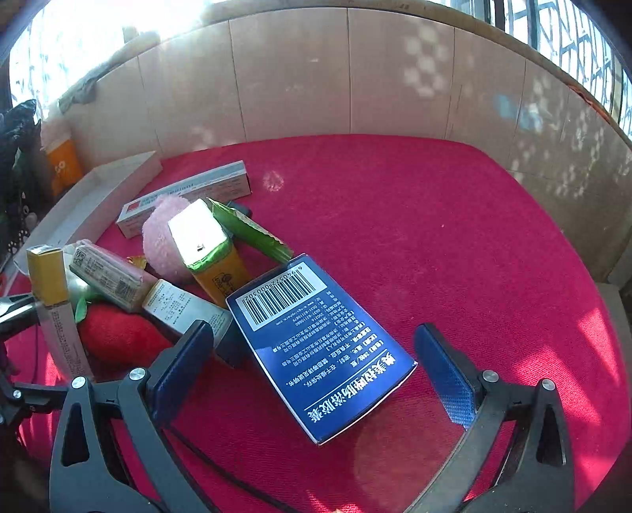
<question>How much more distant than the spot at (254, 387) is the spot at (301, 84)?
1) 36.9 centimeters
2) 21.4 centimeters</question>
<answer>2)</answer>
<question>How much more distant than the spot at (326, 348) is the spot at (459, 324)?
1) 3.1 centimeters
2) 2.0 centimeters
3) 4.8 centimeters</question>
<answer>3)</answer>
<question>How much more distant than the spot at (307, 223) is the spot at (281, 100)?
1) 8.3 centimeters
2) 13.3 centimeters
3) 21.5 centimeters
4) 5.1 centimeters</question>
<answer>2)</answer>
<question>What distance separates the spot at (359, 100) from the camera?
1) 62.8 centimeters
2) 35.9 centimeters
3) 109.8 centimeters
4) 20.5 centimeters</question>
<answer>2)</answer>
